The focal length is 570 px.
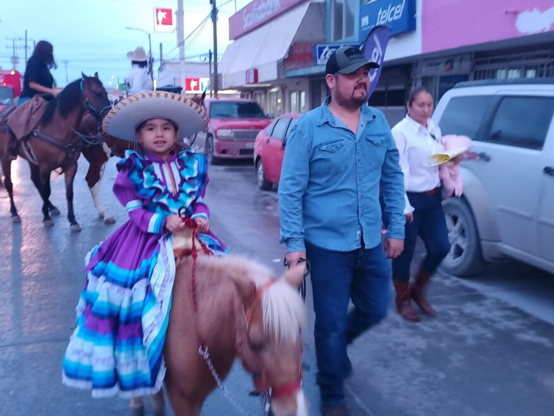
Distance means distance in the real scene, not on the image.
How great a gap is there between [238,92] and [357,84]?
131ft

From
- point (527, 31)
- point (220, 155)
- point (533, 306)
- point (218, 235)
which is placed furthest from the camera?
point (220, 155)

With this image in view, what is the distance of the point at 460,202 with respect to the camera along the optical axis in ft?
19.2

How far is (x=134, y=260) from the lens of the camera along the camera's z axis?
2.77 metres

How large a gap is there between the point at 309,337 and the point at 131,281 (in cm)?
214

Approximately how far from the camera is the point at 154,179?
2.87 metres

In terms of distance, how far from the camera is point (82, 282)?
5.79m

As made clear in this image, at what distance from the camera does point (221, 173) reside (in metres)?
15.1

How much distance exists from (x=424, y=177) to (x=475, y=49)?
851 cm

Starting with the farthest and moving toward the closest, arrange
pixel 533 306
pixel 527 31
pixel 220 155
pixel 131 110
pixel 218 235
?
pixel 220 155
pixel 527 31
pixel 218 235
pixel 533 306
pixel 131 110

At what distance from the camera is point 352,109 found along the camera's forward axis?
3071 millimetres

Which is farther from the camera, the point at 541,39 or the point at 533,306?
the point at 541,39

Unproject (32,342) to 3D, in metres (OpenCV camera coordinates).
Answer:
(-1.89, 1.04, 4.39)

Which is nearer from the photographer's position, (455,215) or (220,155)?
(455,215)

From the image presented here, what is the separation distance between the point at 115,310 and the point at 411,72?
47.7 ft

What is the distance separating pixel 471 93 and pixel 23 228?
6330 millimetres

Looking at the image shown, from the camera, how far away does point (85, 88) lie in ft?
24.7

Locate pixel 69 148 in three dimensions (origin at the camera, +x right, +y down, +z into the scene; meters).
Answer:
(-2.85, -0.81, 7.81)

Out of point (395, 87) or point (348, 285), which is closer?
point (348, 285)

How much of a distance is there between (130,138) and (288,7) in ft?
68.3

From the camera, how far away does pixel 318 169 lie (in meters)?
3.05

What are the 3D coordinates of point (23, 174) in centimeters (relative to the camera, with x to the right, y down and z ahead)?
(-663, -87, 1478)

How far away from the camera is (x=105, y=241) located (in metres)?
2.97
